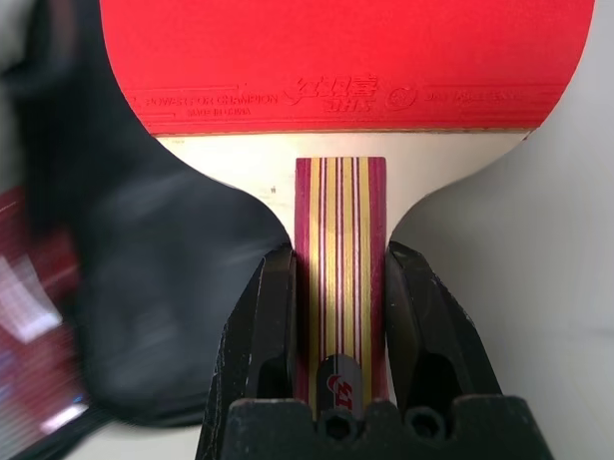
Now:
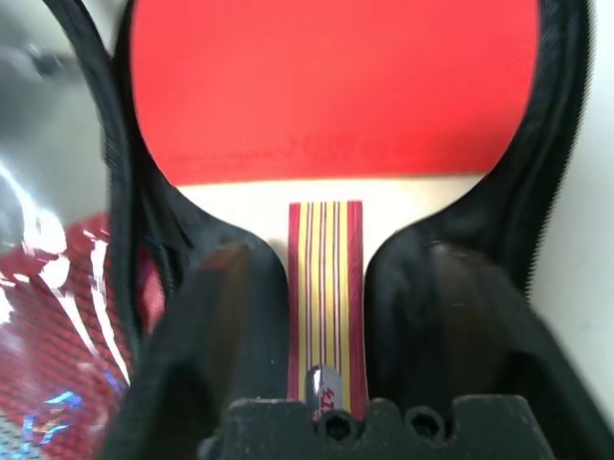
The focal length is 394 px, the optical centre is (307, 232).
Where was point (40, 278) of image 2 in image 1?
out of view
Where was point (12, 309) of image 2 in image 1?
out of view
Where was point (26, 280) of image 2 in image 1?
out of view
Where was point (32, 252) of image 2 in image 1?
out of view
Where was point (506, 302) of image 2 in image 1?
on the gripper
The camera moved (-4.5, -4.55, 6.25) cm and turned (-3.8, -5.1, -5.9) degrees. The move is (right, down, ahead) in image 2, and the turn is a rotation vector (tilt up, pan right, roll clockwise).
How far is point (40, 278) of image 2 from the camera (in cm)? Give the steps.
In image 1: out of view, so can't triangulate
Depth ≈ 15.9 cm
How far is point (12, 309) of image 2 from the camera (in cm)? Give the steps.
In image 1: out of view, so can't triangulate
Depth ≈ 15.8 cm
